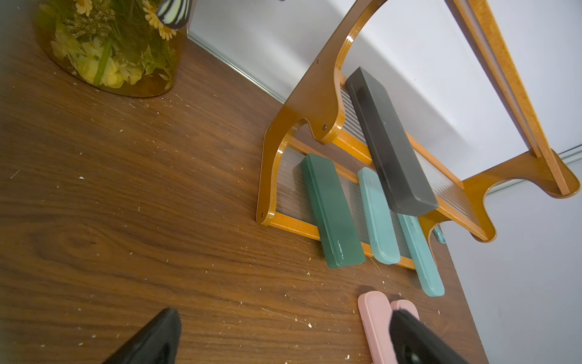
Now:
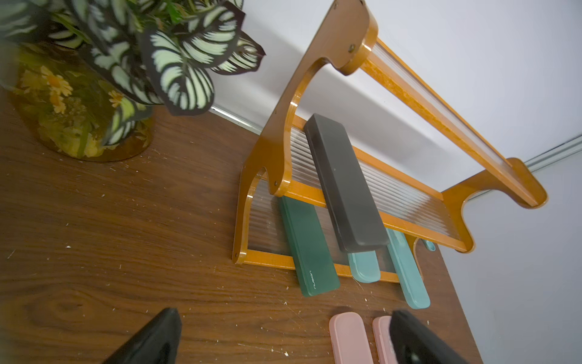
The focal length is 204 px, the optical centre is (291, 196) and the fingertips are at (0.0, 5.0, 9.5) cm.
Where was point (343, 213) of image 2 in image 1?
[396, 166]
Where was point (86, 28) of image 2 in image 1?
out of view
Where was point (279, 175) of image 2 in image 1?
[330, 118]
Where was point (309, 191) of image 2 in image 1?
[355, 143]
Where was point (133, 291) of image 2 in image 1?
[152, 237]
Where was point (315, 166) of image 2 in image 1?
[359, 121]
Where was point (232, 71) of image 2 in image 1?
out of view
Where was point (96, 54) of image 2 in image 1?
out of view
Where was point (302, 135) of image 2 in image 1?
[343, 91]
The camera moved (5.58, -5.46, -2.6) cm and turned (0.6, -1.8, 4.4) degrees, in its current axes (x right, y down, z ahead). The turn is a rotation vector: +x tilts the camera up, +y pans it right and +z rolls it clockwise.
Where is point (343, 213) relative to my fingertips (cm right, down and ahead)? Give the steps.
Match in image 1: (396, 166)
Lens distortion: small
Without the rotation = (396, 166) rotated by (-0.6, 1.8, -4.4) degrees = (401, 159)
Shift in x = 401 − 343 = 58 px
Pixels from centre = 401 − 291 = 110 px
Depth = (focal length × move right − pixels from centre × move ahead) / shift = (204 × 5.58 − 110 × (-2.6)) / 58 = (1138.32 − (-286)) / 58 = 1424.32 / 58 = 24.6 cm
Right of the camera ≈ 6.3 cm
Down from the camera ≈ 1.9 cm
From the fingertips = (right, down, depth) − fingertips = (6.3, 1.9, 24.6) − (0.0, 5.0, 9.5) = (6.3, -3.1, 15.1) cm
Is that point where the fingertips would close? no
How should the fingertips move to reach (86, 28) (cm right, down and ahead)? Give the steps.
Match in image 1: out of view, so can't triangulate
Depth ≈ 11.3 cm
Right of the camera ≈ -11.3 cm
Down from the camera ≈ -8.8 cm
From the fingertips = (right, down, depth) − fingertips = (-11.3, -8.8, 11.3) − (0.0, 5.0, 9.5) = (-11.3, -13.8, 1.8) cm
Is that point where the fingertips would close? no
